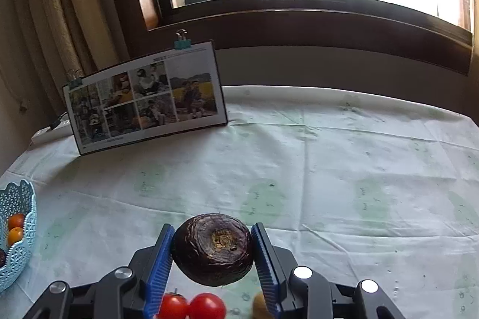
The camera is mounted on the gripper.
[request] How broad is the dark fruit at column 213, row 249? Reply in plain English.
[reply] It's about 1.5 inches across.
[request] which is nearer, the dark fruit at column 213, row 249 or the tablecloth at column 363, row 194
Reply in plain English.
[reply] I'd say the dark fruit.
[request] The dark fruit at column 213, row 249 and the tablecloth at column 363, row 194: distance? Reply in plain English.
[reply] Best guess: 8.0 inches.
